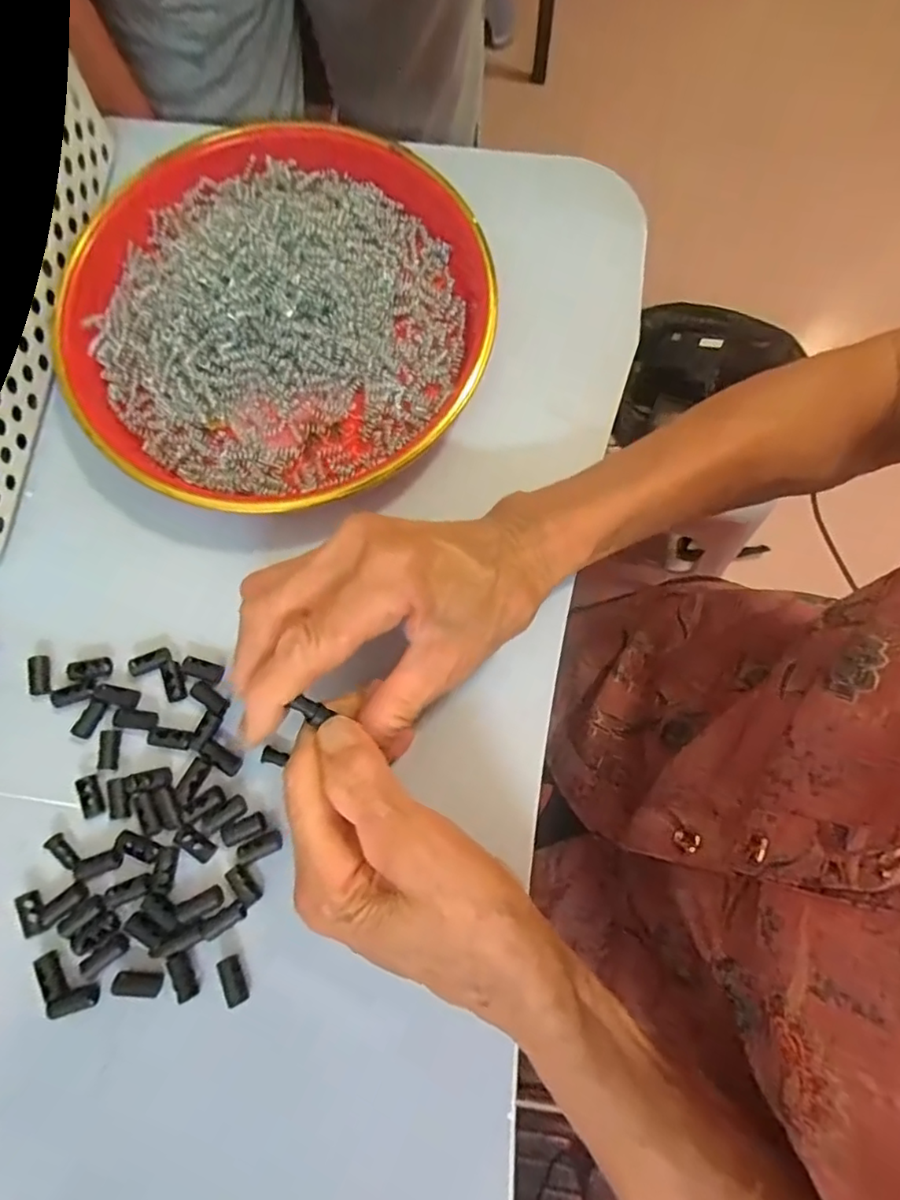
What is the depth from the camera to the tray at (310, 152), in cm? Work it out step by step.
Edge pixels: (53, 311), (499, 311)
Actual size across the view ≈ 23.3 cm
Size in pixels = 499 - 53 = 446 px
Focal length ≈ 590 px
Distance = focal length × actual size / size in pixels = 590 × 23.3 / 446 = 30.8 cm
